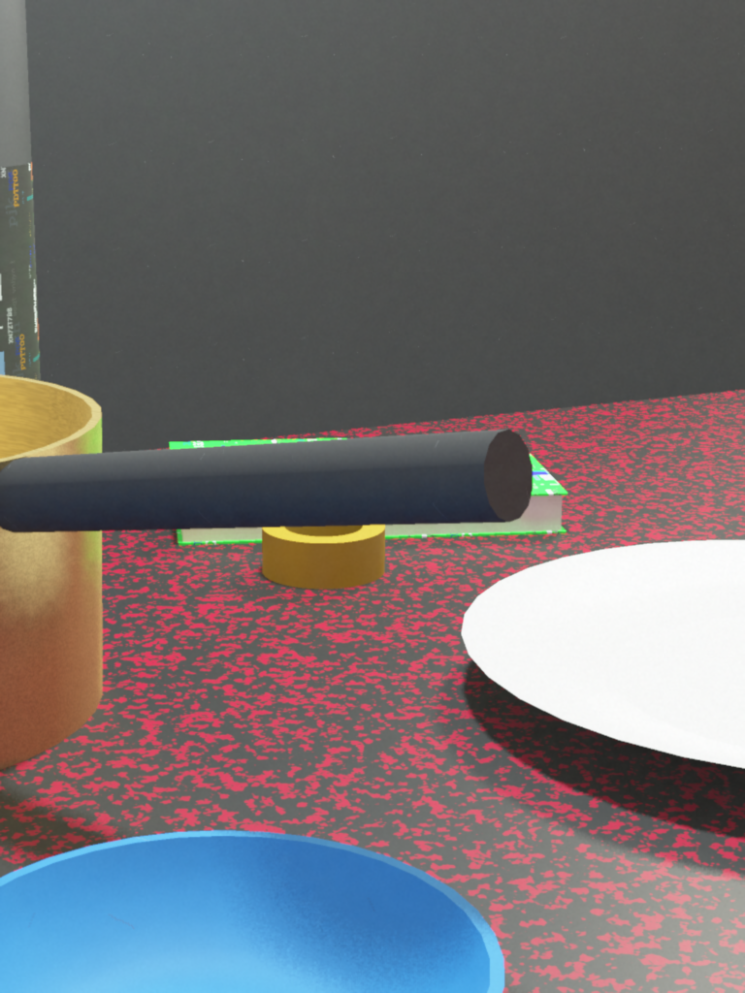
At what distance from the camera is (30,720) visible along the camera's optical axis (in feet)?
1.78

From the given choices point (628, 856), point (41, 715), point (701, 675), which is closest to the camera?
point (628, 856)

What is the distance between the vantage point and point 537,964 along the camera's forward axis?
0.43 m

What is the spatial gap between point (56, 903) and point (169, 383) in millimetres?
768

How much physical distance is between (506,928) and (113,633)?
0.25 metres

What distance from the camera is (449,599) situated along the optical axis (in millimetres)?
700

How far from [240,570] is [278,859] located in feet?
1.01

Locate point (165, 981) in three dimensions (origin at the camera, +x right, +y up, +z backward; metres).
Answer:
(-0.048, -0.112, -0.412)

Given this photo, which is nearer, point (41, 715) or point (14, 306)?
point (41, 715)

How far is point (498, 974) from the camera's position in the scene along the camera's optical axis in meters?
0.38

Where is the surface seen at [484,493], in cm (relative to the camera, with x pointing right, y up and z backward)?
(2.6, 0.1, -41.4)

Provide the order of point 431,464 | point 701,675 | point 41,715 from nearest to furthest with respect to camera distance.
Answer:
point 431,464
point 41,715
point 701,675

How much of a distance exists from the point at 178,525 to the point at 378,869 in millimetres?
111

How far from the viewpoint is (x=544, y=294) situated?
4.197 feet

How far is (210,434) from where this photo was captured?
1188 mm

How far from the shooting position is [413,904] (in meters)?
0.41

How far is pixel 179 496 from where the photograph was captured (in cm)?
47.0

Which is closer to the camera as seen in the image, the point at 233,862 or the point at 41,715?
the point at 233,862

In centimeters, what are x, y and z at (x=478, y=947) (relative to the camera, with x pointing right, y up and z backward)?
(2.3, -9.8, -38.8)

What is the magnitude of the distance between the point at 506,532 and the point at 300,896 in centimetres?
37.7

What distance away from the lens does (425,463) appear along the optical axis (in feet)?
1.39

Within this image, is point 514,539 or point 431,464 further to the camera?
point 514,539

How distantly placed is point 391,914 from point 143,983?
5.9cm
